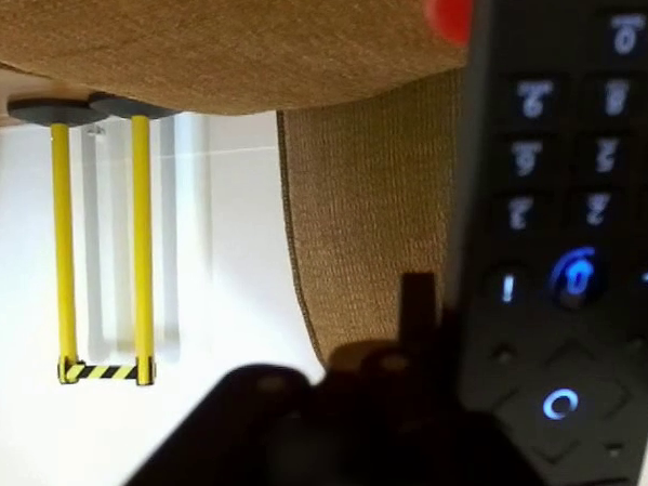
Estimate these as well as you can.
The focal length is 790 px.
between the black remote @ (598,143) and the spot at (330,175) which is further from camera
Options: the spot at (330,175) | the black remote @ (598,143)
the spot at (330,175)
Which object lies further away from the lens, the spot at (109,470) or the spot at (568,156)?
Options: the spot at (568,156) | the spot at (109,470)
the spot at (109,470)
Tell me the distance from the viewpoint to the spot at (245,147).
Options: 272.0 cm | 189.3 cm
272.0 cm
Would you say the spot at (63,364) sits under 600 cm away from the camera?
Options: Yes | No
Yes
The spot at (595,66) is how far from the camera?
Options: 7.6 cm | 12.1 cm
12.1 cm
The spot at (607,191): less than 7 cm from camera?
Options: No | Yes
No
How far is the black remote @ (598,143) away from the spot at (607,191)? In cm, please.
0.9 cm.
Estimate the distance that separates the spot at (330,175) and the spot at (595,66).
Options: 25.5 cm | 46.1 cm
46.1 cm
